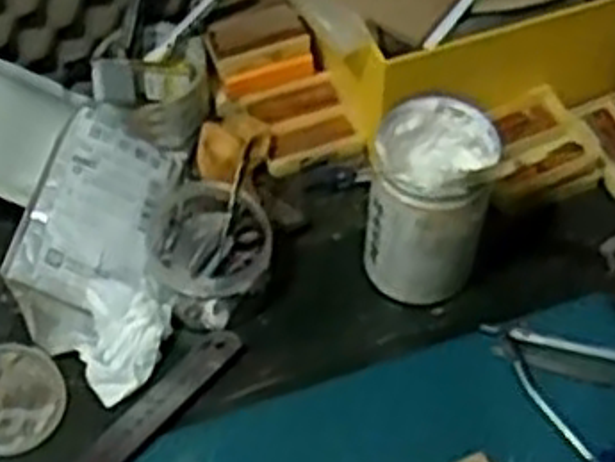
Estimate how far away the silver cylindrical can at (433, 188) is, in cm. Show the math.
Endpoints: (451, 97), (398, 304)
Actual size ≈ 13.7 cm
Apparent size = √((451 − 398)² + (304 − 97)²) = 214 px
Focal length ≈ 1160 px
Depth = focal length × actual size ÷ apparent size = 1160 × 13.7 ÷ 214 = 74.3 cm
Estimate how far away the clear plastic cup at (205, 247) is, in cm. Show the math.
Endpoints: (206, 181), (206, 331)
Actual size ≈ 10.2 cm
Apparent size = 331 − 181 = 150 px
Depth = focal length × actual size ÷ apparent size = 1160 × 10.2 ÷ 150 = 78.9 cm
